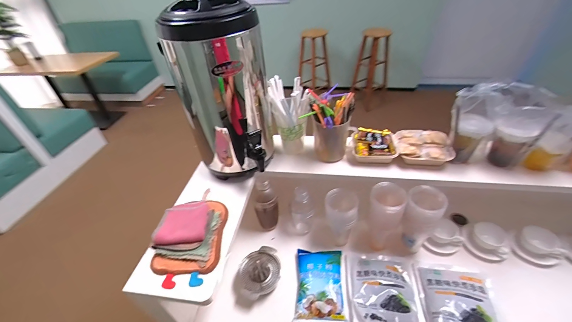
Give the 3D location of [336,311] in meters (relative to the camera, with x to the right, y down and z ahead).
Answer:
(0.138, 0.410, 0.713)

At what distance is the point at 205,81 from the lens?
0.64m

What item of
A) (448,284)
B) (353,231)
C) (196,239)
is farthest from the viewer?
(353,231)

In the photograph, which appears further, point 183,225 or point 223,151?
point 223,151

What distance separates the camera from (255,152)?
68.7cm

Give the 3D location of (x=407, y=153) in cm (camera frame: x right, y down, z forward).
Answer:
(36.2, -2.2, 78.3)

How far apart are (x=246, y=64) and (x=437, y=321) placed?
81.1 centimetres

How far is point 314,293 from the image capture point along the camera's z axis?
74.1 cm

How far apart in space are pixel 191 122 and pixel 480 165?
2.787ft

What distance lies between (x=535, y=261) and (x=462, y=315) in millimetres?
340

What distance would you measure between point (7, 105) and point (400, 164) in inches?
110.66

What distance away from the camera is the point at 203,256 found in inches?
23.71

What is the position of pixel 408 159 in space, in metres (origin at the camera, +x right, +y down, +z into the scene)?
(0.364, -0.005, 0.782)

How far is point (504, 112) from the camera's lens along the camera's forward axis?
0.65 m

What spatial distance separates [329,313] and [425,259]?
36.5cm

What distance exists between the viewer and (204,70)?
62.8 centimetres

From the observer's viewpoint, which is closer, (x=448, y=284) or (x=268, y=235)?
(x=448, y=284)

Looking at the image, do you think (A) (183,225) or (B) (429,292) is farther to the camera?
(B) (429,292)

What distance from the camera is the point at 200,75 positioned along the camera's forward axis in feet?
2.07

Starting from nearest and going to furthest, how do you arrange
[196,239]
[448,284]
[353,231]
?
[196,239] → [448,284] → [353,231]

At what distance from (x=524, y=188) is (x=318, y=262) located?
621 mm

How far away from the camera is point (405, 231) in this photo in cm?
79.4

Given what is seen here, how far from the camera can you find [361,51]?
8.385ft
